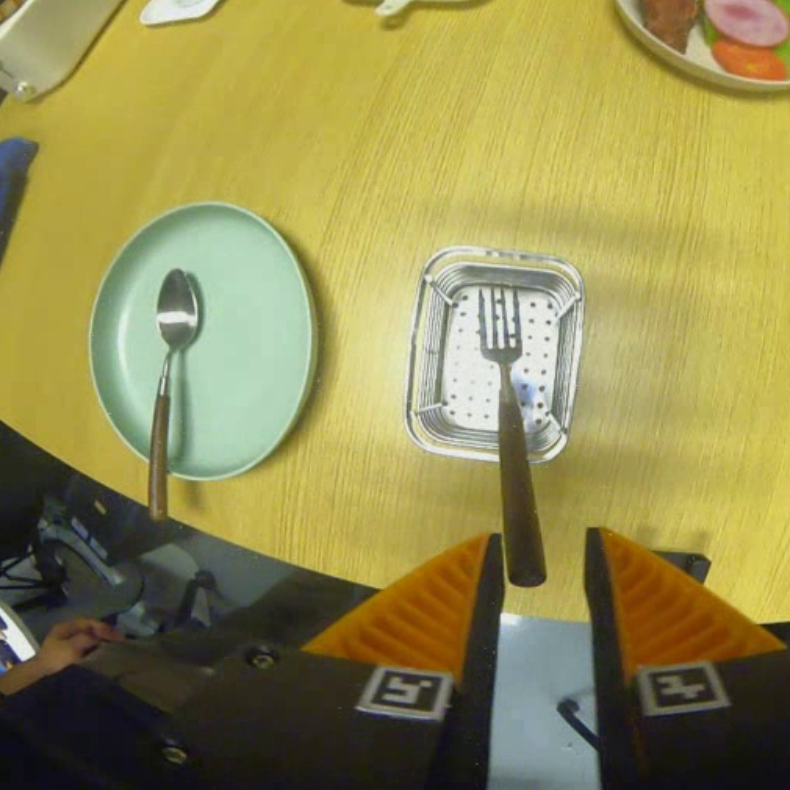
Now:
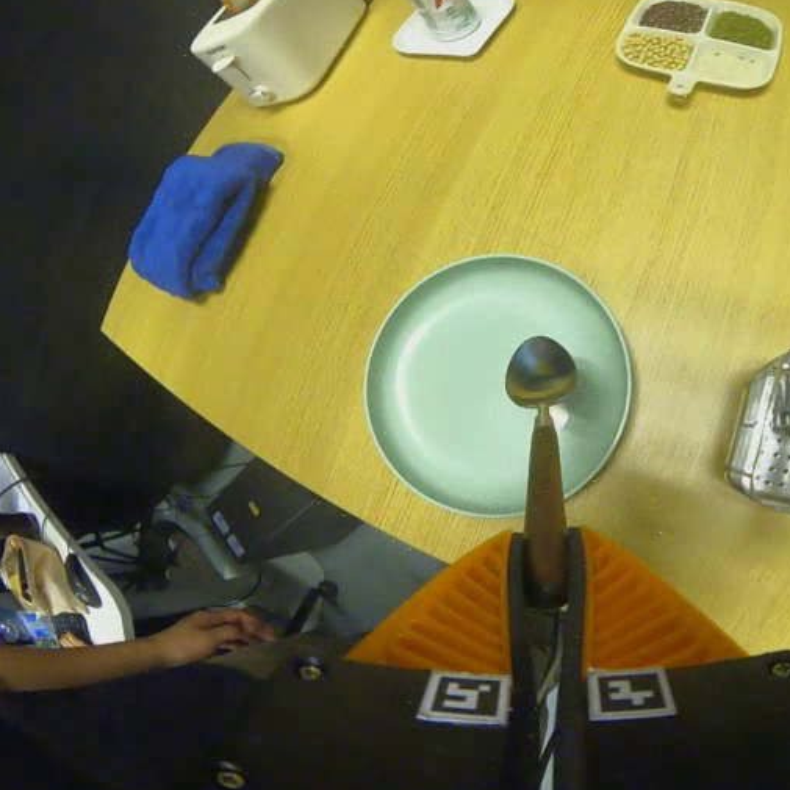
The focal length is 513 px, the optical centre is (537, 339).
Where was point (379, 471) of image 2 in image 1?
[129, 447]
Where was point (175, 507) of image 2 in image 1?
[53, 522]
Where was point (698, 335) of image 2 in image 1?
[395, 259]
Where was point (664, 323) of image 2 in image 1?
[355, 251]
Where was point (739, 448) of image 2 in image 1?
[445, 378]
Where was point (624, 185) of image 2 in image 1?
[322, 114]
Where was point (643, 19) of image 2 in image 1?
out of view
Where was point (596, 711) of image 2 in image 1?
on the gripper
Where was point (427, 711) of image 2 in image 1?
on the gripper
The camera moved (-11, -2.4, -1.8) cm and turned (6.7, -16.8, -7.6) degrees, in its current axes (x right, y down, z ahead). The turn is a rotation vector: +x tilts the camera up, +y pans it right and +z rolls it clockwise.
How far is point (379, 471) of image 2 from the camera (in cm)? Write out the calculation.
Same point in image 1: (129, 447)
Lens distortion: too large to triangulate
Depth ≈ 40.3 cm
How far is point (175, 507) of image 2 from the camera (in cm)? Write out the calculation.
Same point in image 1: (53, 522)
Lens distortion: too large to triangulate
Depth ≈ 122.0 cm
